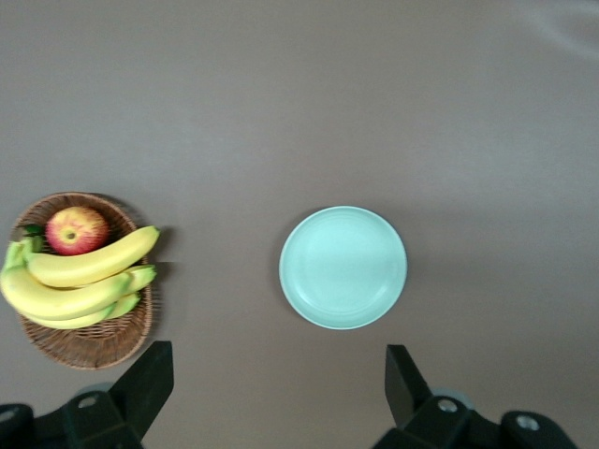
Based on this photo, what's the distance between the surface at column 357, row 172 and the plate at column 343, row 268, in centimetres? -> Best guess: 15.6 centimetres.
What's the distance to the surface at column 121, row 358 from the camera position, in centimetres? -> It's roughly 56.8 centimetres from the lens.
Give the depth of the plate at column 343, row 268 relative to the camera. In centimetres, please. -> It's about 58.7 centimetres away.
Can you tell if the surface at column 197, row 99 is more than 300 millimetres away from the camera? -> Yes
